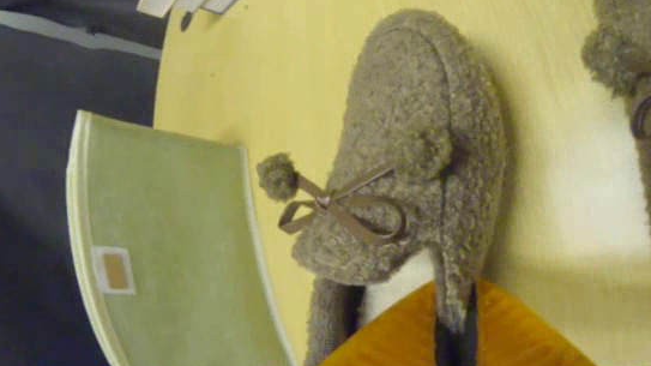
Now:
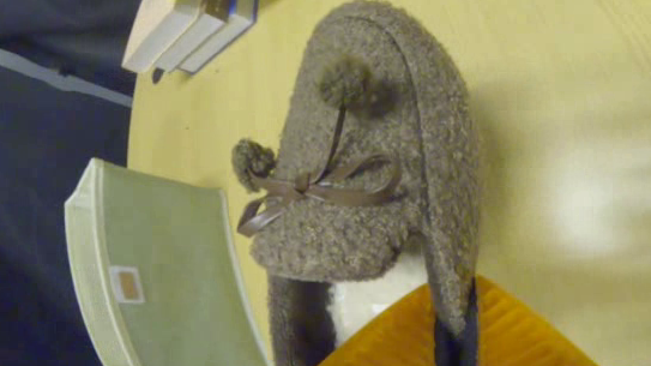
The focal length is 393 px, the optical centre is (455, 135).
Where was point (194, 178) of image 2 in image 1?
[214, 132]
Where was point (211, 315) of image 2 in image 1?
[223, 305]
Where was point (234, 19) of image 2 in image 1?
out of view
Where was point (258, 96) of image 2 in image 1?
[291, 32]
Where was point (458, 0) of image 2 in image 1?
out of view
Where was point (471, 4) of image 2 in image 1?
out of view
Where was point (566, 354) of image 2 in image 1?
on the gripper
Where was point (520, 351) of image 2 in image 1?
on the gripper
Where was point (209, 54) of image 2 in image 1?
out of view
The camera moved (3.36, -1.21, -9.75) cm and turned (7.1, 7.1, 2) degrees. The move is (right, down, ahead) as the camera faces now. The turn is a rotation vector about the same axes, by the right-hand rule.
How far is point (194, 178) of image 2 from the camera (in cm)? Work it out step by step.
Match in image 1: (214, 132)
Lens distortion: too large to triangulate
Estimated depth ≈ 46.0 cm
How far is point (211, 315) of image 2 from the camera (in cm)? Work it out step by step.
Match in image 1: (223, 305)
Lens distortion: too large to triangulate
Estimated depth ≈ 31.1 cm
